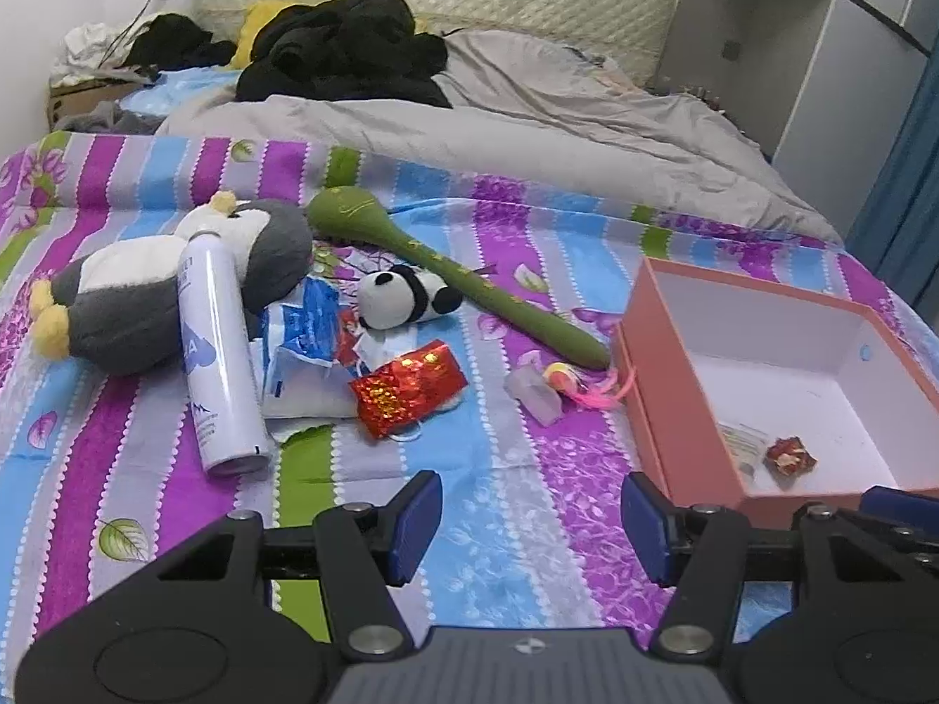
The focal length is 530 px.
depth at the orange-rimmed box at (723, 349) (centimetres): 61.6
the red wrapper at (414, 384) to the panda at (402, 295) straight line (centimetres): 11.2
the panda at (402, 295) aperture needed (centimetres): 6.3
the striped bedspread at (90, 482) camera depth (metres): 0.303
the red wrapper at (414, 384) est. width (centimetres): 5.6
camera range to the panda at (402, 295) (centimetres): 51.3
